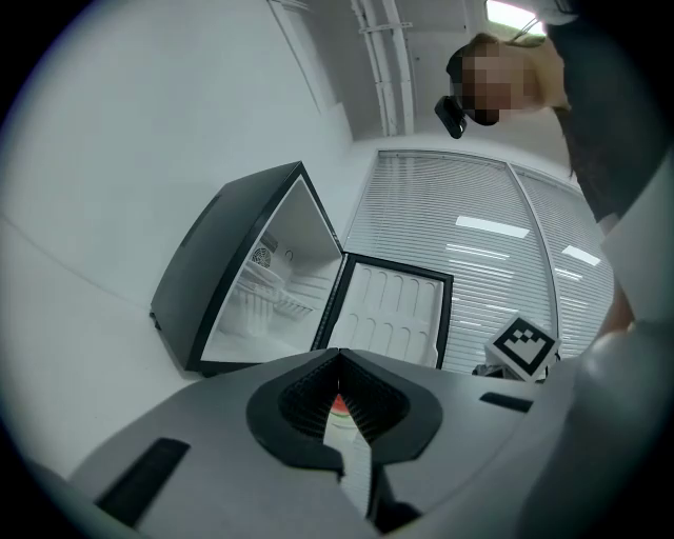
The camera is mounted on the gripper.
Operator: The point at (262, 315) — depth in inches? Number only.
Robot: 22.3
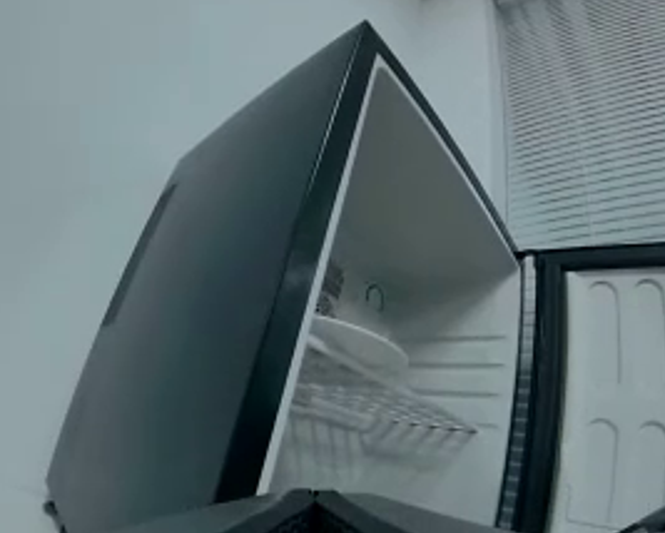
Operator: The point at (574, 354) — depth in inches? Number only.
Robot: 16.6
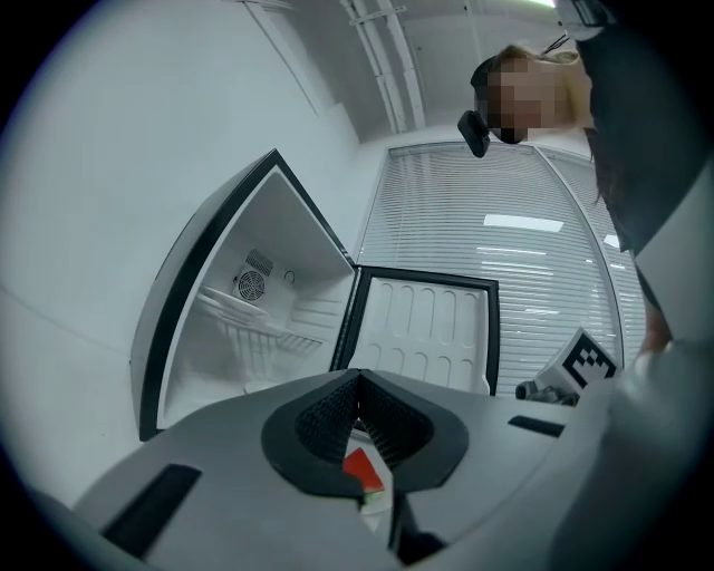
Operator: The point at (318, 157) — depth in inches? Number only.
Robot: 31.8
